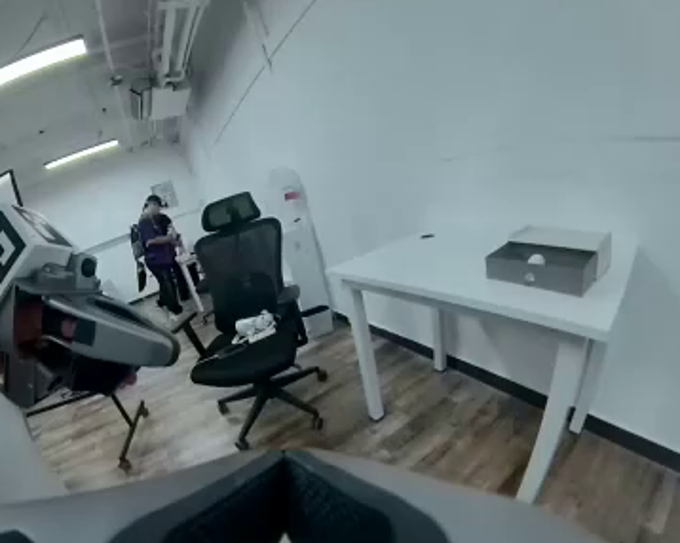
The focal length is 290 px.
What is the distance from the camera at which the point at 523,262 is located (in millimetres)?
613

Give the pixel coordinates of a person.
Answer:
(149, 236)

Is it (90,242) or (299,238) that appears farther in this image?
(90,242)

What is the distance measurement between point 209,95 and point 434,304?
3.553 metres

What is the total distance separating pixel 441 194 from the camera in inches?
49.47

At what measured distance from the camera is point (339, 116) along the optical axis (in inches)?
61.99

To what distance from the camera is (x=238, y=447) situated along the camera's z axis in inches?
46.06

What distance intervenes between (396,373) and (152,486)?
5.395ft

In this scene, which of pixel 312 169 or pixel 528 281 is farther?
pixel 312 169

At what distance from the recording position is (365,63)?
1285mm

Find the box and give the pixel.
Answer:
(549,262)

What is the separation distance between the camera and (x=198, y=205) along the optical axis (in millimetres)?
4923

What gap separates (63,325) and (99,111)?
4834 millimetres

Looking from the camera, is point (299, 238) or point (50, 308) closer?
point (50, 308)

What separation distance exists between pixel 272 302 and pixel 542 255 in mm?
1204

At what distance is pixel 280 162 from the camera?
2274 millimetres

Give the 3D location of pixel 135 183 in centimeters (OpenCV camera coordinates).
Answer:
(-357.9, -170.9, 430.7)

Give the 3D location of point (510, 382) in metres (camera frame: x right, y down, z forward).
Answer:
(0.809, 0.490, 1.218)

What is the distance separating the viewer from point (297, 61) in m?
1.648
